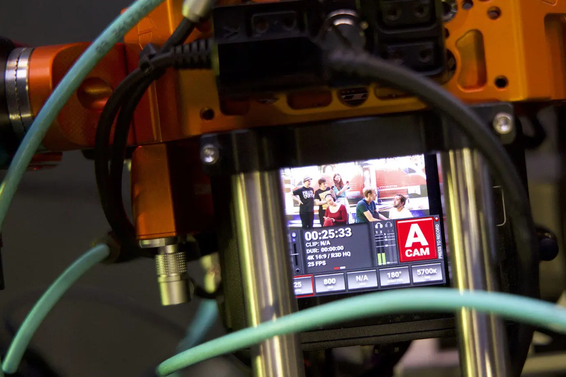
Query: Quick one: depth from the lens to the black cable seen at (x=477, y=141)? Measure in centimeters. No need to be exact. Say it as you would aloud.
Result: twenty-six centimetres
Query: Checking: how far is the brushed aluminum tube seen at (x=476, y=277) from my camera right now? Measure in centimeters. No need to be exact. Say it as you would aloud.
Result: twenty-eight centimetres
